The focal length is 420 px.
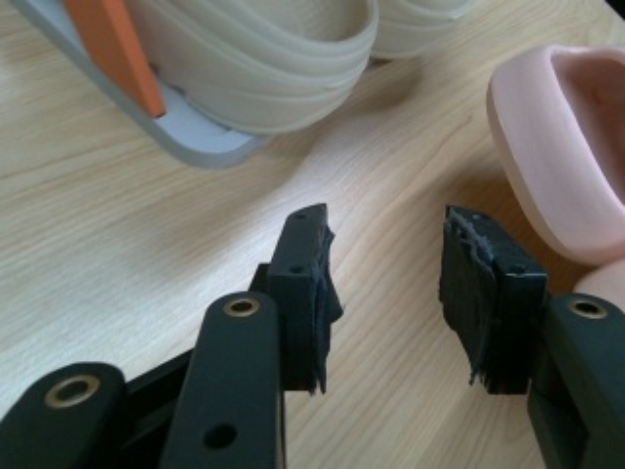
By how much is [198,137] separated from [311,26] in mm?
73

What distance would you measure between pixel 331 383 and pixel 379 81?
0.183 m

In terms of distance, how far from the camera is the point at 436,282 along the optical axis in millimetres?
208

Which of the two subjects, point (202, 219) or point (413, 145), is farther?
point (413, 145)

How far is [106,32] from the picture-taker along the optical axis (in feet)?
0.533

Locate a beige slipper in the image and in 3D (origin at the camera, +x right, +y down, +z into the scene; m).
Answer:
[262,67], at (-0.019, -0.064, 0.163)

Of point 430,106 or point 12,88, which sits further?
point 430,106

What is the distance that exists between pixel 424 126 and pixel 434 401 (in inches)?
6.29

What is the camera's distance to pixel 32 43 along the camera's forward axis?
19.2cm

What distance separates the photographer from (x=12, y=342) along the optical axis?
0.467ft

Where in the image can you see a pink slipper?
[553, 167]

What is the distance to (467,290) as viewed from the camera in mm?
86

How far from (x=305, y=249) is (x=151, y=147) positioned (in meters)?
0.130

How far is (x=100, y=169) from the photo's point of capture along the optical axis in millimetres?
178

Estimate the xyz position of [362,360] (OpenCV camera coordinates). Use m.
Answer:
(0.021, 0.053, 0.178)

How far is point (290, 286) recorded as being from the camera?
7.7 centimetres

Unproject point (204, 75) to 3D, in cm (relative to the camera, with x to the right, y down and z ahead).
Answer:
(-4.4, -6.5, 17.4)

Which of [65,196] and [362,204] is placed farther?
[362,204]

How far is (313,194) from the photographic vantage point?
8.14 inches
